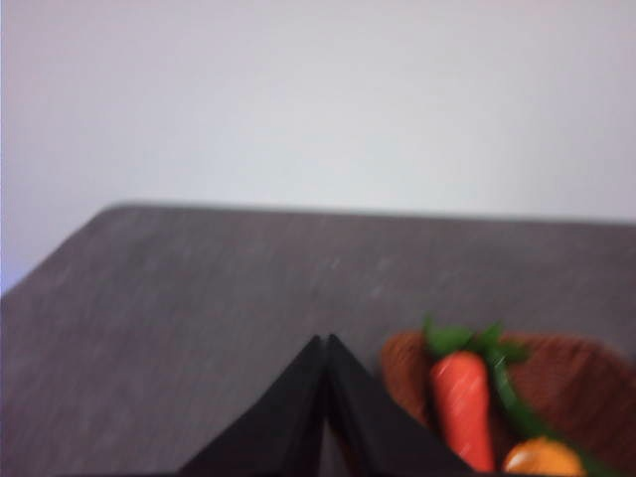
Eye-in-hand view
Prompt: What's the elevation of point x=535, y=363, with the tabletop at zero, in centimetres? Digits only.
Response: 4.8

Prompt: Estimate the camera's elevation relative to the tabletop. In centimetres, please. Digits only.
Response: 29.8

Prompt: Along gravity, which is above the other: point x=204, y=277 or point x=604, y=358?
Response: point x=604, y=358

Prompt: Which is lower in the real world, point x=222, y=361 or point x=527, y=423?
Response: point x=222, y=361

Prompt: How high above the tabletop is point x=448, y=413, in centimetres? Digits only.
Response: 5.6

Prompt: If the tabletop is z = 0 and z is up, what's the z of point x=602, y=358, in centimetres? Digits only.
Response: 6.2

